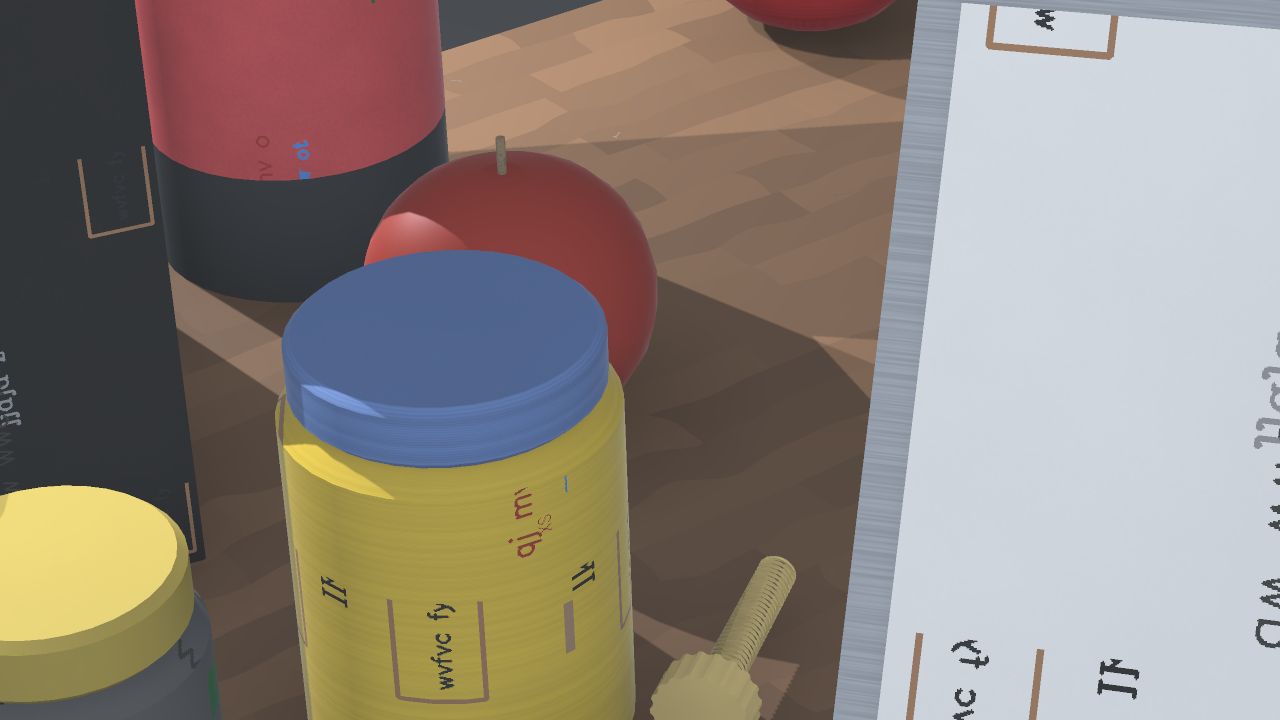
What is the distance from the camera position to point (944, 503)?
60.9 cm

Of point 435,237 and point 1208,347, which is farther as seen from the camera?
point 435,237

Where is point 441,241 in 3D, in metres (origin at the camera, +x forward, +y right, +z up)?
(0.776, -0.051, 0.030)

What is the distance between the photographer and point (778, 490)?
791 mm

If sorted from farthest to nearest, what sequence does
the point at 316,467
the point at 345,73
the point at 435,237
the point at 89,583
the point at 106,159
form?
the point at 345,73 → the point at 435,237 → the point at 106,159 → the point at 316,467 → the point at 89,583

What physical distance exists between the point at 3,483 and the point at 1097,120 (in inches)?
11.38

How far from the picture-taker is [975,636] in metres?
0.607

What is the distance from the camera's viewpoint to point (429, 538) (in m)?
0.637

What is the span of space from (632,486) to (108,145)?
0.564 ft

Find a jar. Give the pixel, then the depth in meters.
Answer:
(457, 494), 0.633 meters

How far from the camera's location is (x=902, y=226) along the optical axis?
0.615 m

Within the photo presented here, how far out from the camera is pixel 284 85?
84.5cm

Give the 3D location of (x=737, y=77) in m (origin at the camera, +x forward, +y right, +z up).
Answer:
(0.998, 0.032, 0.093)

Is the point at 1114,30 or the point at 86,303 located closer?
the point at 1114,30

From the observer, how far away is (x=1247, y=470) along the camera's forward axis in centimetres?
59.6

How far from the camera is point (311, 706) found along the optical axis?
689 mm

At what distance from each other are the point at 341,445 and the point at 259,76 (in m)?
0.232

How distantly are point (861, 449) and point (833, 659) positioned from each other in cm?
9.2
